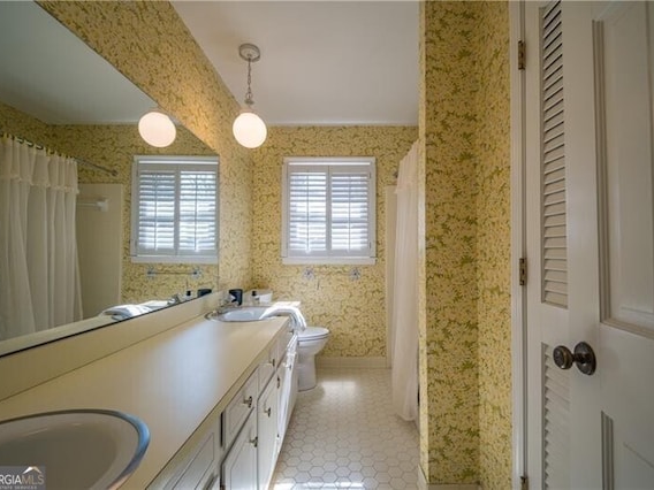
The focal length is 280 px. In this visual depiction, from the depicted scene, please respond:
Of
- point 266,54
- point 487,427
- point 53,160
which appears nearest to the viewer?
point 53,160

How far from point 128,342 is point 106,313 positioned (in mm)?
168

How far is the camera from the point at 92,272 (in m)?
1.16

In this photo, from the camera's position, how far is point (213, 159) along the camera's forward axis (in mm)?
2123

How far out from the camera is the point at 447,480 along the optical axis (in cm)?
132

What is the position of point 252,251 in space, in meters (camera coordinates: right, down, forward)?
(-0.79, 0.07, 3.10)

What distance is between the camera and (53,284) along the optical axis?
3.32ft

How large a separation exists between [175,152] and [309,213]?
1550mm

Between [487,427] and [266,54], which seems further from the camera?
[266,54]

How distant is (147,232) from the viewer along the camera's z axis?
61.1 inches

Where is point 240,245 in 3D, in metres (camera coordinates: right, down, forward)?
(-0.80, 0.01, 2.70)

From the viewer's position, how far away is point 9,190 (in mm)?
870

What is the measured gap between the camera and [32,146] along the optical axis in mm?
944

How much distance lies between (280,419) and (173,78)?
6.79 feet

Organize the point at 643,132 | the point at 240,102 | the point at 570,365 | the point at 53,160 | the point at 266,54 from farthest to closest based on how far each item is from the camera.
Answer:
the point at 240,102 → the point at 266,54 → the point at 53,160 → the point at 570,365 → the point at 643,132

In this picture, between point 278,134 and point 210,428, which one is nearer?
point 210,428

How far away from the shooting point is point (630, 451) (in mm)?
567

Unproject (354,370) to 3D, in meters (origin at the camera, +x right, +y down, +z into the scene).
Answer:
(0.30, 1.33, 2.95)

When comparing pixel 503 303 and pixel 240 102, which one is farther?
pixel 240 102

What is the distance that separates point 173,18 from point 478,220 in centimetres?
203

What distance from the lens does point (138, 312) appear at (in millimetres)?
1359

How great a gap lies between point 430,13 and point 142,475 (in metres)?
1.92

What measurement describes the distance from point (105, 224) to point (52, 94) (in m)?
0.48
